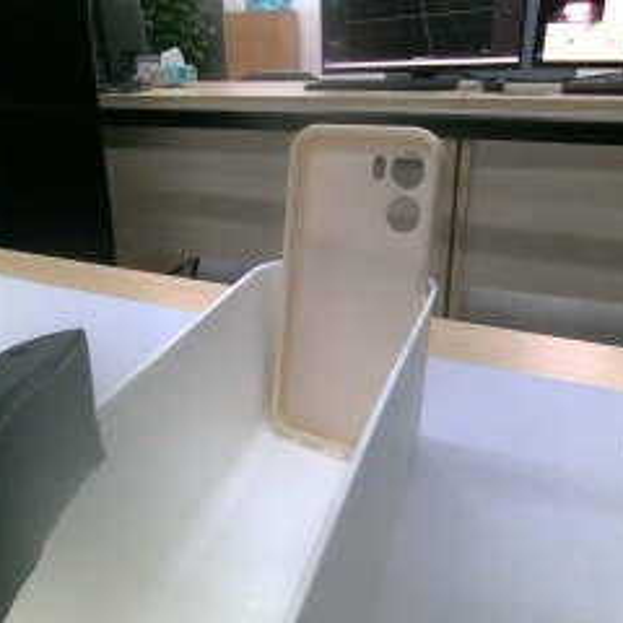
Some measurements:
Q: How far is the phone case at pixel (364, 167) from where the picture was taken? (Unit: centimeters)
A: 27.7 centimeters
